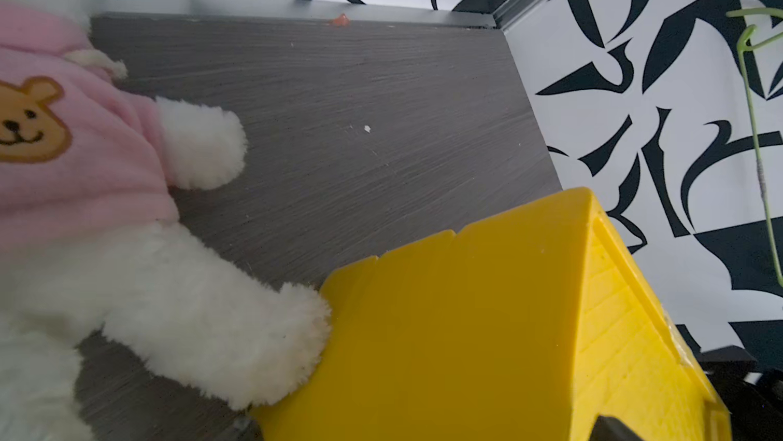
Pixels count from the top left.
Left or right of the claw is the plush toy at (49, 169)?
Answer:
left
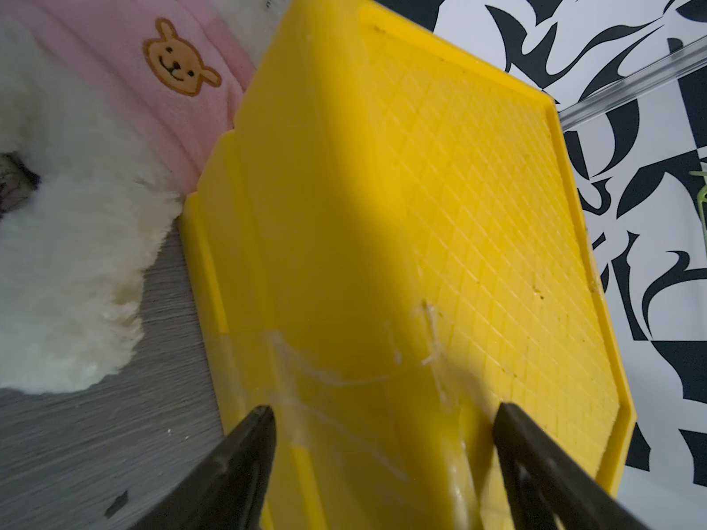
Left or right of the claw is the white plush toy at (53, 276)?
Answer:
left
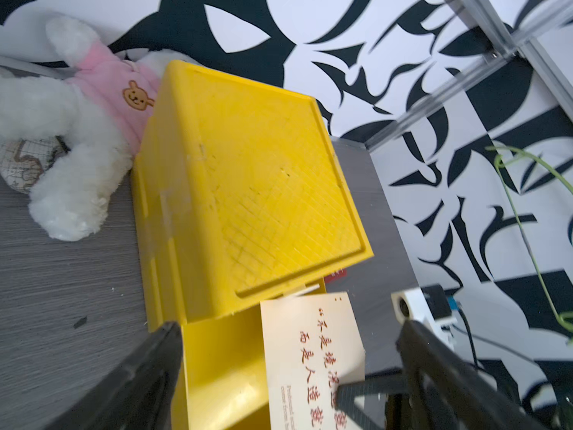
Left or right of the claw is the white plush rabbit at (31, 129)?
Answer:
left
